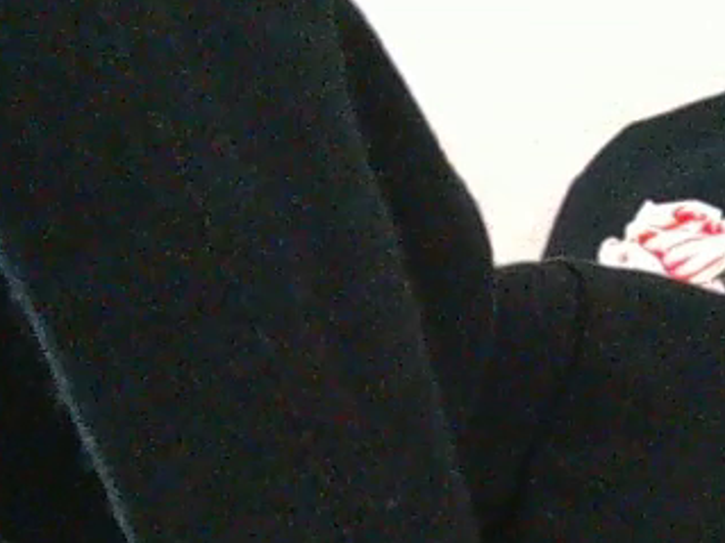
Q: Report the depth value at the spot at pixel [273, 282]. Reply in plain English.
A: Around 6.4 centimetres.
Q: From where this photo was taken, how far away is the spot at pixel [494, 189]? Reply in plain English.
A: Somewhere near 40.2 centimetres.
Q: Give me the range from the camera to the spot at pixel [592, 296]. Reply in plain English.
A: Estimated at 15.1 centimetres.
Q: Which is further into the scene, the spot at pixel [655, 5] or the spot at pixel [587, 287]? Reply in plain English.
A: The spot at pixel [655, 5], by depth.
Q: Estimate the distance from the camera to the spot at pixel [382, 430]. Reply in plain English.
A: Estimated at 7.1 centimetres.
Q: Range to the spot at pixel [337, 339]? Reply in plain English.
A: Estimated at 6.9 centimetres.
